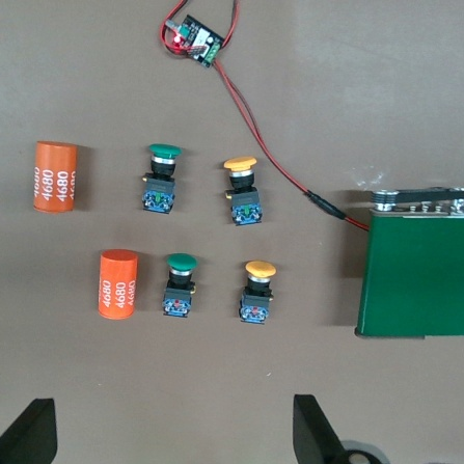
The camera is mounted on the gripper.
Question: Is the orange cylinder at x=55, y=156 in the direction the gripper goes when it moves left in the camera image?
Answer: Yes.

Question: If the photo were cut along a vertical line running between the green-capped button at x=165, y=151 and the yellow button at x=244, y=163, which piece would hold the green-capped button at x=165, y=151, the left or right one?
Answer: Left.

Question: If the orange cylinder at x=55, y=156 were packed so it is in the same image column as the green-capped button at x=165, y=151, would that mean pushing it right?
Answer: Yes.

Question: If a tool sits on the right side of the yellow button at x=244, y=163 in the camera's view and pushes it sideways, will the yellow button at x=244, y=163 move away from the gripper?
Answer: No.

